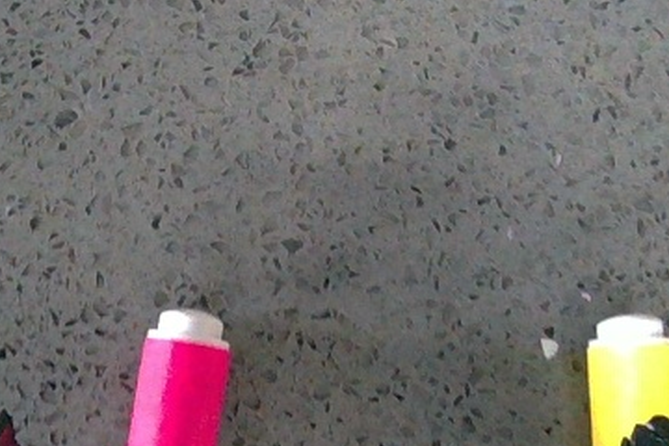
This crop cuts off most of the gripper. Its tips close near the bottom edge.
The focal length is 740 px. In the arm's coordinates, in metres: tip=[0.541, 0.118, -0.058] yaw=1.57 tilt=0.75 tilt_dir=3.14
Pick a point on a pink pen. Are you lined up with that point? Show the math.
Pink pen: at (186, 355)
Where the gripper would land if lowered straight down: (292, 441)
Gap right in the image ≈ -0.019 m
Gap up in the image ≈ 0.014 m
Image right, in the arm's axes = (cos(yaw), sin(yaw)) = (cos(1.57), sin(1.57)) = (0.001, 1.000)
Image up, in the arm's axes = (-sin(yaw), cos(yaw)) = (-1.000, 0.001)
Move = gap right · image right + gap up · image up = -0.019 · (0.001, 1.000) + 0.014 · (-1.000, 0.001) = (-0.014, -0.019) m
Target = tip + move = (0.541, 0.118) + (-0.014, -0.019) = (0.527, 0.099) m
Length of the move = √((-0.014)² + (-0.019)²) = 0.024 m
Lined up (within 0.02 m)? 0.024 ≥ 0.02, so no
